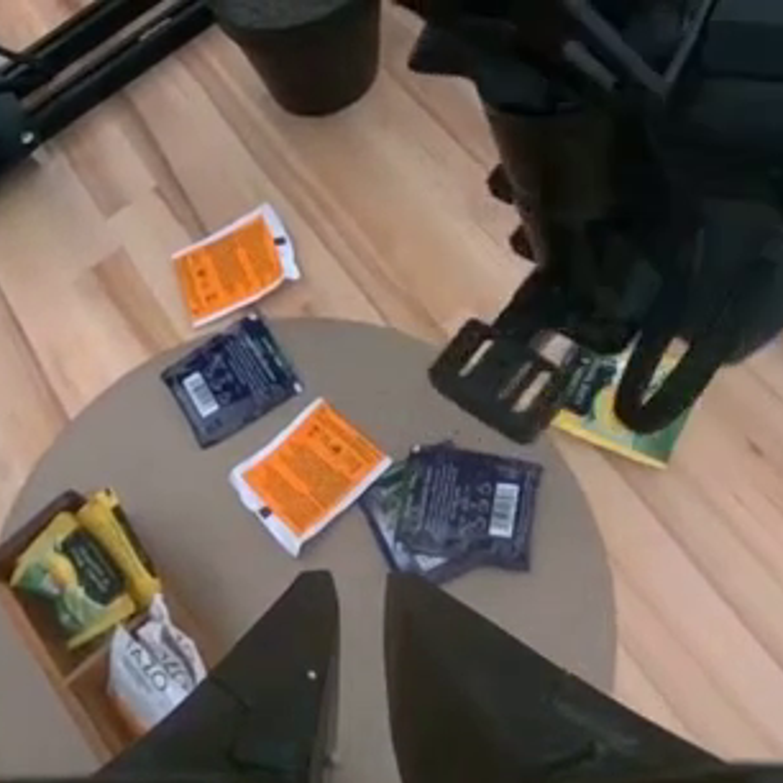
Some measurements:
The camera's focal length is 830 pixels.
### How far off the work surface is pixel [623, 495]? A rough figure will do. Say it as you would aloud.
zero centimetres

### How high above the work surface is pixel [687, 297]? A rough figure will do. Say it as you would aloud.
eighteen centimetres

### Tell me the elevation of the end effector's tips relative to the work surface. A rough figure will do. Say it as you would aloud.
thirty-six centimetres

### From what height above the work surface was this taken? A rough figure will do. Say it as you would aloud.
forty-seven centimetres

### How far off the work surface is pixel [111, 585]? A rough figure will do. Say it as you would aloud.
six centimetres

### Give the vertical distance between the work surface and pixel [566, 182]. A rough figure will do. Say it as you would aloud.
twenty-two centimetres

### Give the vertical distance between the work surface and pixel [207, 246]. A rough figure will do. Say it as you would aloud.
zero centimetres

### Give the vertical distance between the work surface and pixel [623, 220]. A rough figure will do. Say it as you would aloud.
twenty centimetres

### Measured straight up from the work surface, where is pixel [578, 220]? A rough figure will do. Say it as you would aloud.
twenty centimetres

